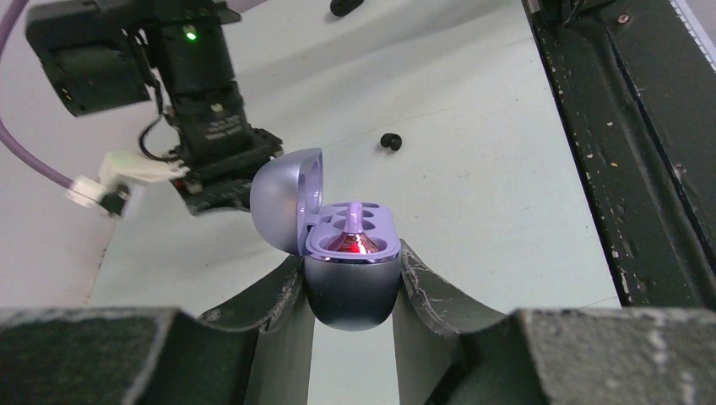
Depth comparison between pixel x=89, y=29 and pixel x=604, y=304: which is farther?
pixel x=604, y=304

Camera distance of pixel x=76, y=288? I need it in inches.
22.9

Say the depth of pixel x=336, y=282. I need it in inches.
3.8

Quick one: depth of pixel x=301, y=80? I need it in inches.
23.0

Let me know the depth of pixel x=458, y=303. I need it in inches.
3.2

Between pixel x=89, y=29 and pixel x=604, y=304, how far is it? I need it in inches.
16.4

